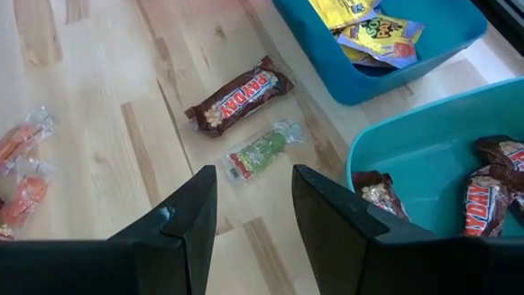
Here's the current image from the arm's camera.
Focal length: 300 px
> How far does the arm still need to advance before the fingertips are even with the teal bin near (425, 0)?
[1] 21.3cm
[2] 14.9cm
[1]
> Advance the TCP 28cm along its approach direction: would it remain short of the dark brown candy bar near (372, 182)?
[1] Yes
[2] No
[2]
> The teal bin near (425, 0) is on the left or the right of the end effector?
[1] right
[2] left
[1]
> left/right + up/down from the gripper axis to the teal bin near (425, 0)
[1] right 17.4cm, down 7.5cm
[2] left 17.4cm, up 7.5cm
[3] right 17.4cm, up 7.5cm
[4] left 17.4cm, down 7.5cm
[3]
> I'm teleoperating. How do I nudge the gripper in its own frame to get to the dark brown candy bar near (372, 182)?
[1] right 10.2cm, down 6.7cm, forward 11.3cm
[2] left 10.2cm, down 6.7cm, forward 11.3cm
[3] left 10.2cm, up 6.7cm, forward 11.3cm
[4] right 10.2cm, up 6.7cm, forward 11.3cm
[1]
